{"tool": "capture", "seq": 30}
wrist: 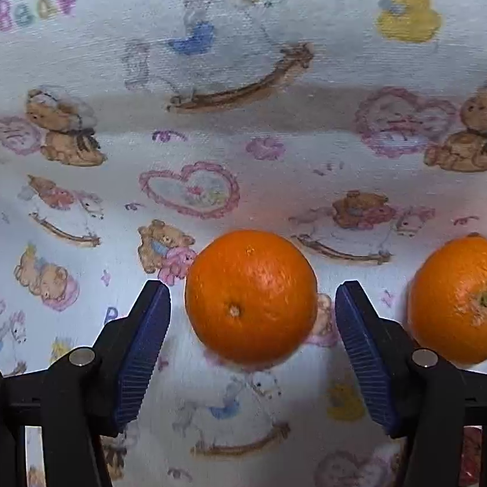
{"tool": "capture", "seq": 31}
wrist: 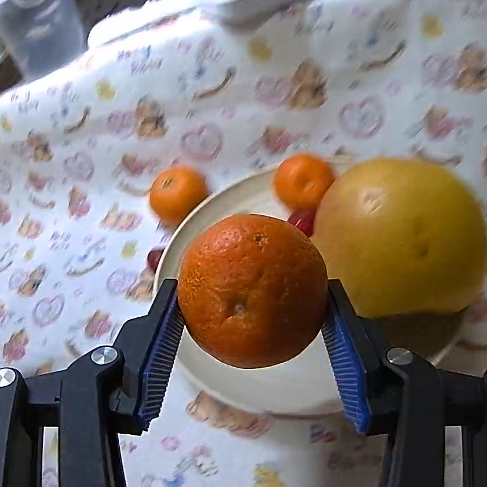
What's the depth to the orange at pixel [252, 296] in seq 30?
~11.3 centimetres.

